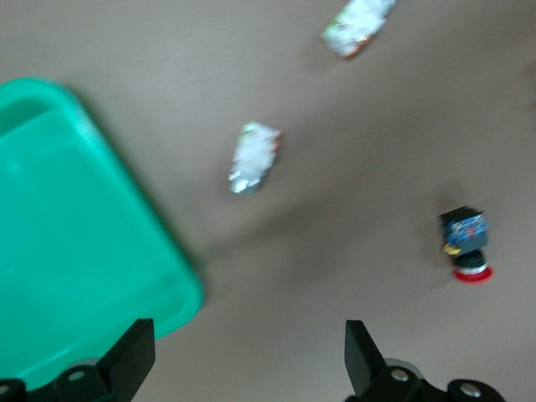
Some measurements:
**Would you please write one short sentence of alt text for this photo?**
A gripper's two black fingers hover over a plain surface with a green tray and a few small objects.

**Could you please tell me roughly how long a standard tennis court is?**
A standard tennis court is about 23.8 metres (78 feet) long.

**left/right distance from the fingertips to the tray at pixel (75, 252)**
Left 19.2 centimeters.

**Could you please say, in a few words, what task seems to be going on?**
Possibly picking up small scattered items.

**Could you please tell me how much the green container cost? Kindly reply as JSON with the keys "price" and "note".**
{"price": null, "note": "Sorry, the price can't be told from the photo."}

